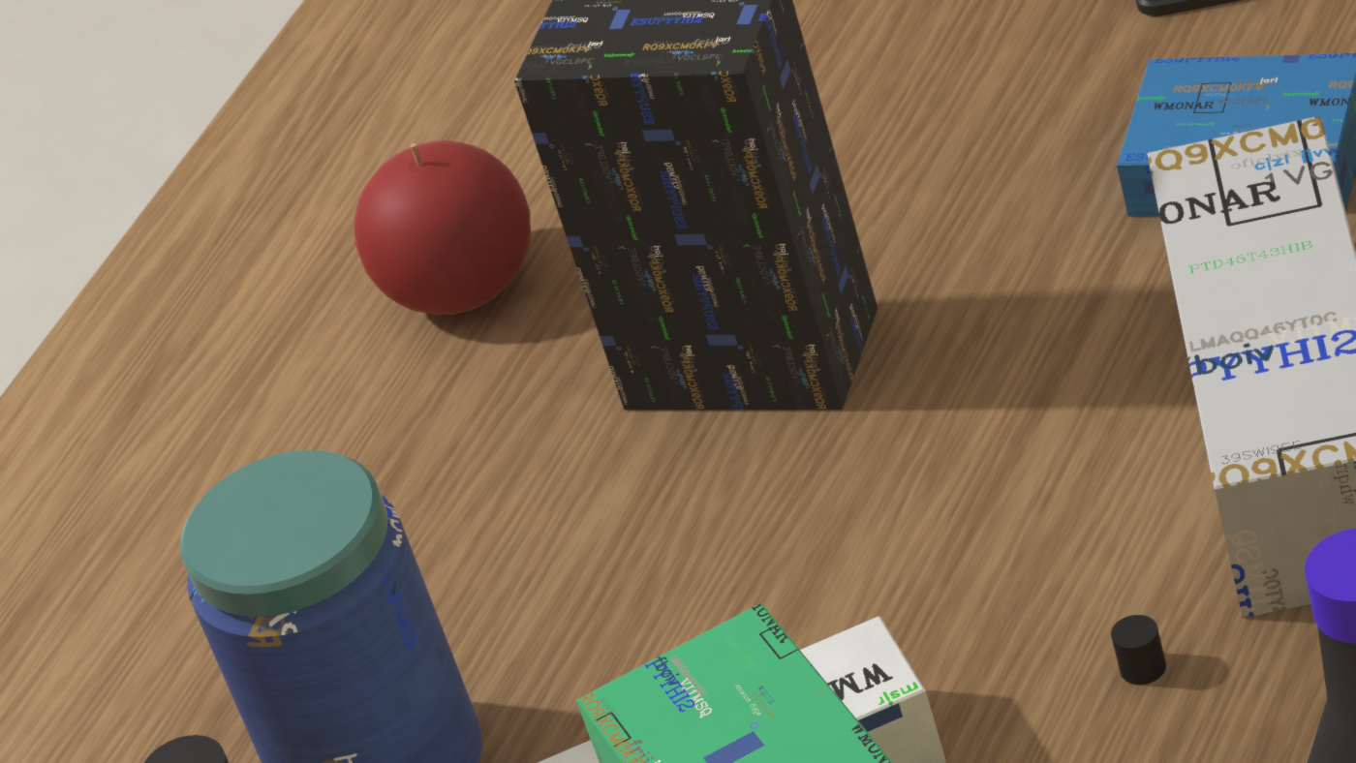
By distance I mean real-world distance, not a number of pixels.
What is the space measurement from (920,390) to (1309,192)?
0.580ft

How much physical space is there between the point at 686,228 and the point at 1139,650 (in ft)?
0.838

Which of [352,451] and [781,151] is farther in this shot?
[352,451]

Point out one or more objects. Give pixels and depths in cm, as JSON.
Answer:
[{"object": "jar", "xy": [323, 618], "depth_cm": 145.4}]

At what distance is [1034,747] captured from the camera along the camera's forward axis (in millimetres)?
1483

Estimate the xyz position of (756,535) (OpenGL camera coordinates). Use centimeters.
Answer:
(3.1, -6.0, -160.5)

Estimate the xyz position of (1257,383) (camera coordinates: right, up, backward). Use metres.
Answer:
(0.210, -0.001, -1.502)

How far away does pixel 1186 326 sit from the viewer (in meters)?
1.535

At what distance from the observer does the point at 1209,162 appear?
1606mm

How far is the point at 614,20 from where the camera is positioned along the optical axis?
1.589 m

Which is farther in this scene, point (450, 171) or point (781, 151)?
point (450, 171)

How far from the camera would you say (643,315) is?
1642 millimetres

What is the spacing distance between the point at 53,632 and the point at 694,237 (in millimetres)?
306

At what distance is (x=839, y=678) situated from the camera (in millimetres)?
1479

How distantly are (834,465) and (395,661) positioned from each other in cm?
22.8

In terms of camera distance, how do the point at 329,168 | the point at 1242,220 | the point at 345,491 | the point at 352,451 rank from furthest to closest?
1. the point at 329,168
2. the point at 352,451
3. the point at 1242,220
4. the point at 345,491

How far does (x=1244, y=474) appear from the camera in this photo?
1.467 m

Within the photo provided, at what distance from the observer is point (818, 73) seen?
5.994ft
